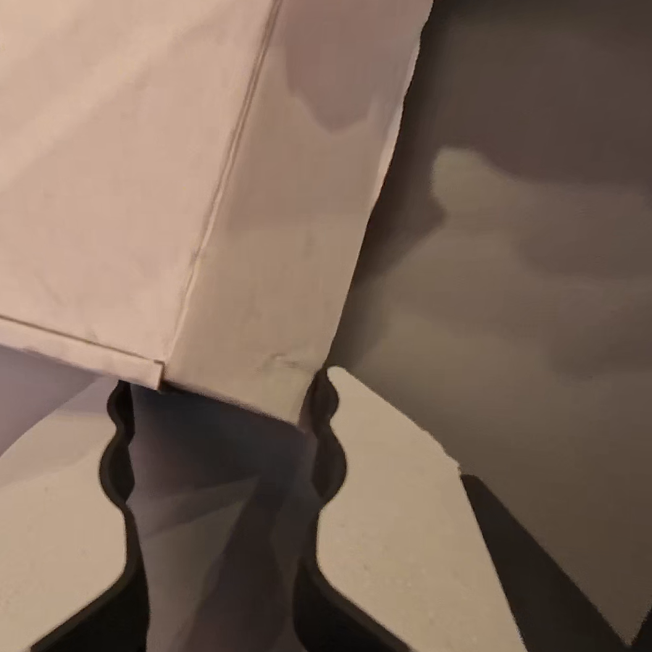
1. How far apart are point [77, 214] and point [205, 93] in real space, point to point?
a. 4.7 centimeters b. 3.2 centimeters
b
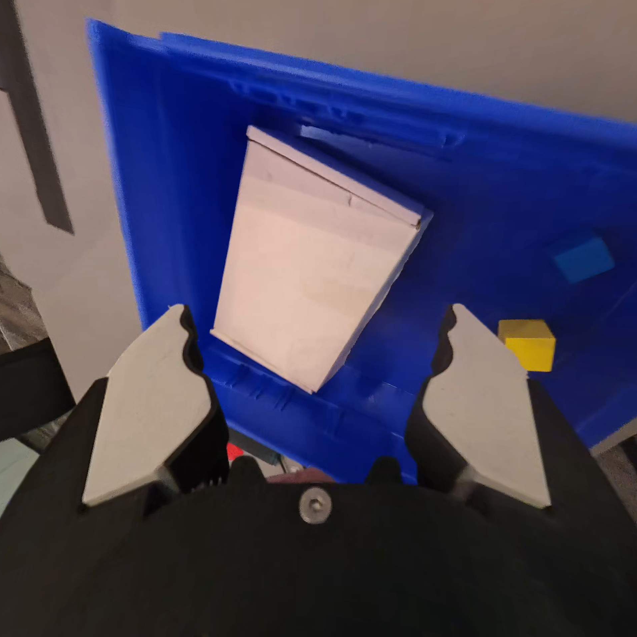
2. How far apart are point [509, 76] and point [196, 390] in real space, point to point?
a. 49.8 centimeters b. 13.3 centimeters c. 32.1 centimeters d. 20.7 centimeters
d
